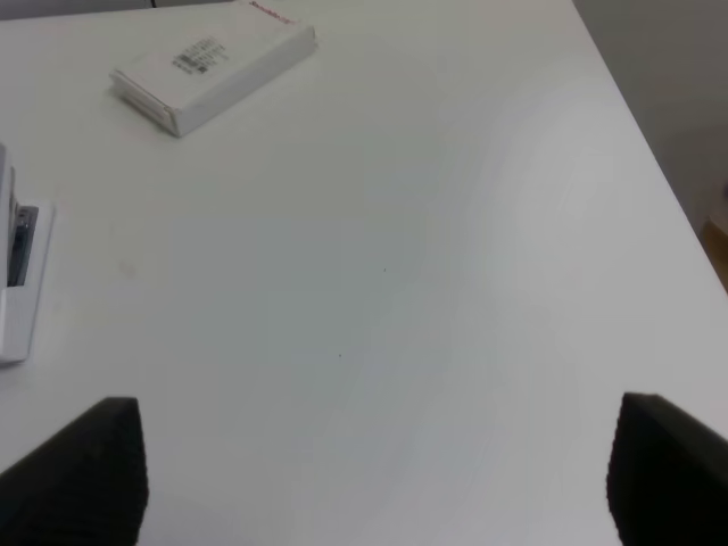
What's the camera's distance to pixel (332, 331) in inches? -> 17.2 inches
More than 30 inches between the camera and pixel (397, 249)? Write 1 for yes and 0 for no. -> 0
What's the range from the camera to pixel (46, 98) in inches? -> 22.0 inches
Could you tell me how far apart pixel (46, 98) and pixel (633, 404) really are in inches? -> 22.1 inches
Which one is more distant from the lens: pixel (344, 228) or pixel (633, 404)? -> Pixel (344, 228)
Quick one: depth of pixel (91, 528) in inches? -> 3.9 inches
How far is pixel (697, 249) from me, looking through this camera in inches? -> 18.8 inches
